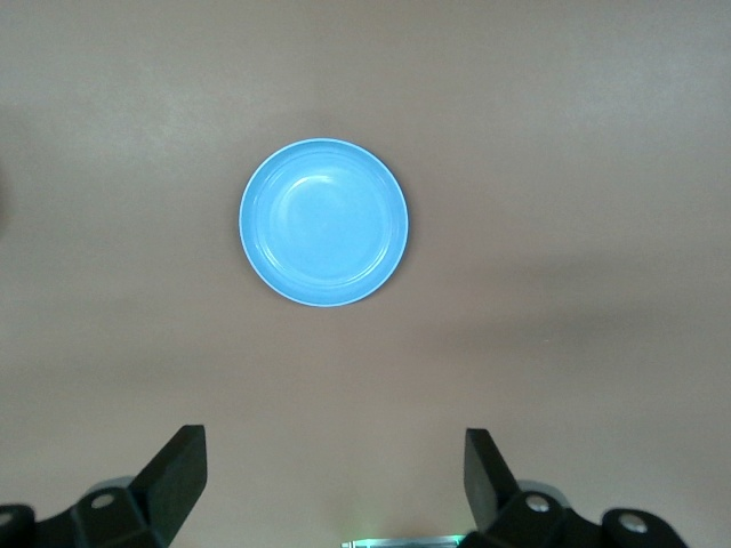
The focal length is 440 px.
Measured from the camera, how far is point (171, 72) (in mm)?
508

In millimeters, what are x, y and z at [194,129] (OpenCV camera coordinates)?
(-205, -173, 520)

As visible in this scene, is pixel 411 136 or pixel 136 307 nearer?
pixel 411 136

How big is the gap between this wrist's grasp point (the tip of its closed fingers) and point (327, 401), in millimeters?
438

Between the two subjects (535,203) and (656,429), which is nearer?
(535,203)

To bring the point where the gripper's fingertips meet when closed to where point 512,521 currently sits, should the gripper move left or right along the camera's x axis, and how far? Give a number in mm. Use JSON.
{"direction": "right", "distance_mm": 43}

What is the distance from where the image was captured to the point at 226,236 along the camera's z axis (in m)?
0.546

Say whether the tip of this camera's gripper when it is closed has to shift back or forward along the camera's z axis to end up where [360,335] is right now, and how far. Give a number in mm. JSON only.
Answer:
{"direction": "forward", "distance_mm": 407}

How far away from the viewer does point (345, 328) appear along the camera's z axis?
569 millimetres

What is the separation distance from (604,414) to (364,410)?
321 mm

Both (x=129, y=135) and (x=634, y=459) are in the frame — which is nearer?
(x=129, y=135)

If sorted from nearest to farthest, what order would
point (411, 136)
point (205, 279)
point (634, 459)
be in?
1. point (411, 136)
2. point (205, 279)
3. point (634, 459)

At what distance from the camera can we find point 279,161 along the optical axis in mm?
517

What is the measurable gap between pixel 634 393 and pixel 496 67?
0.452m

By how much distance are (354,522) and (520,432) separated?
264mm

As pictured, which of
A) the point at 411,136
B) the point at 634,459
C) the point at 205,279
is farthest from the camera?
the point at 634,459

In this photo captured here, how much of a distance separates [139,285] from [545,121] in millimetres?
537

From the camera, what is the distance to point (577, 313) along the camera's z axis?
56.2 centimetres

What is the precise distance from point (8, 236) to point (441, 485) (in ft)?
2.132

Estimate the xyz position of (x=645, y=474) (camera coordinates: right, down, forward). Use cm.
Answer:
(38.1, 27.3, 60.1)

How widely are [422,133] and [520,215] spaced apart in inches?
6.13

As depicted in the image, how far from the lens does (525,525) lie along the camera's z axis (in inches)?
3.80

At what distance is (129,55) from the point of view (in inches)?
19.83

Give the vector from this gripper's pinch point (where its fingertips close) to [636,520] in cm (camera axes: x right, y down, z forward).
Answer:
(6.9, -0.6, -6.8)

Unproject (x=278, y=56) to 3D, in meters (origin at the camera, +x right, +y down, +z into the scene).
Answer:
(-0.103, -0.252, 0.503)

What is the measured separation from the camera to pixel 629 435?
1.940ft

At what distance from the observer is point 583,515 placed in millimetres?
610
